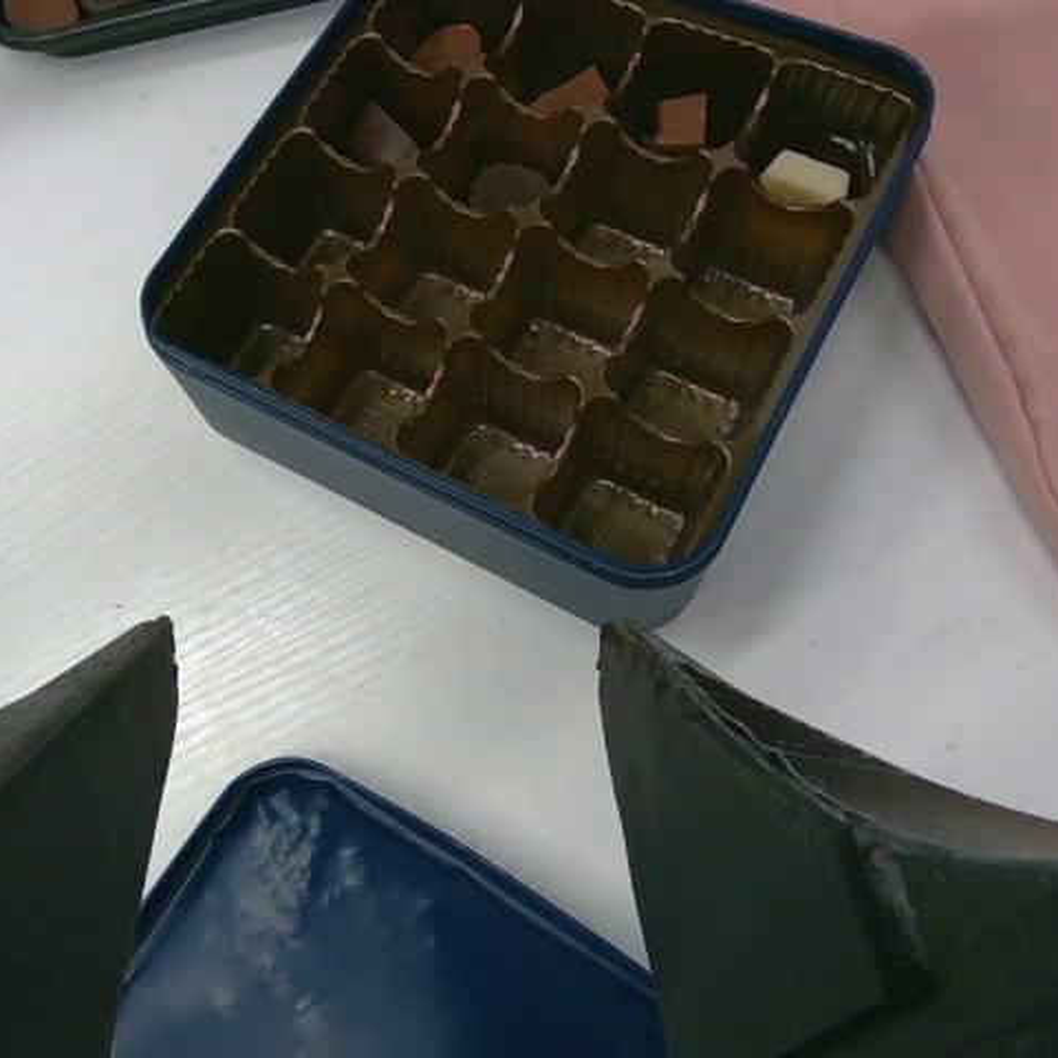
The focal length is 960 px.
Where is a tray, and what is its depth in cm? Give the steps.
Location: (538, 413)
Edges: (275, 100), (807, 367)
Apparent span = sqrt((807 - 275)^2 + (367 - 100)^2) = 595 px
Physical span: about 18.2 cm
Depth = focal length * physical span / apparent span = 960 * 18.2 / 595 = 29.4 cm
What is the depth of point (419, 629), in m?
0.30
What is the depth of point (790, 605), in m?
0.29
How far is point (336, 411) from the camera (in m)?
0.32
